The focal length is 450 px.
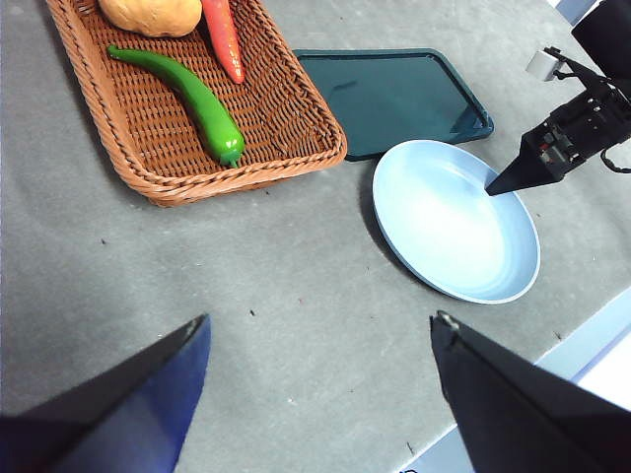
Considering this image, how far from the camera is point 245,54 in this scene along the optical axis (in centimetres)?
46.3

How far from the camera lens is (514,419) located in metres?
0.088

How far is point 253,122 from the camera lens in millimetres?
444

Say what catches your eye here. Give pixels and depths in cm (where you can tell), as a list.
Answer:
- red-orange carrot [226, 40]: 44.8 cm
- glossy green pepper [188, 99]: 39.4 cm
- wicker basket [246, 168]: 33.5 cm
- yellow-orange fruit [149, 11]
- plate [455, 228]: 48.3 cm
- dark teal tray [394, 95]: 56.3 cm

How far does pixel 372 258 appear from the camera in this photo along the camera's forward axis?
0.422m

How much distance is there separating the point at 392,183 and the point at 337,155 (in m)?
0.109

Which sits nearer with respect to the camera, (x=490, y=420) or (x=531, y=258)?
(x=490, y=420)

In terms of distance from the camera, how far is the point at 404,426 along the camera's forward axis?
1.142 ft

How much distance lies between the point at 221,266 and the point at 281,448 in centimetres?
14.2

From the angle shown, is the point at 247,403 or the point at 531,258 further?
the point at 531,258

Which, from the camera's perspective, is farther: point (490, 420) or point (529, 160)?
point (529, 160)

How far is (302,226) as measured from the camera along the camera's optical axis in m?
0.410

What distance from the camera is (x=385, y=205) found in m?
0.460

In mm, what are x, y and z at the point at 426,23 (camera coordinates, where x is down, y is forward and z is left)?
(-334, 701, -161)

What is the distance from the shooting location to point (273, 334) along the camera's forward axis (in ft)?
1.137

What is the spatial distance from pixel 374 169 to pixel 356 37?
231 millimetres

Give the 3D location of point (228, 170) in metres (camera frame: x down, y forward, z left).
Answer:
(-0.048, 0.327, 0.069)

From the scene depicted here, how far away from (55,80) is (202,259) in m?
0.210
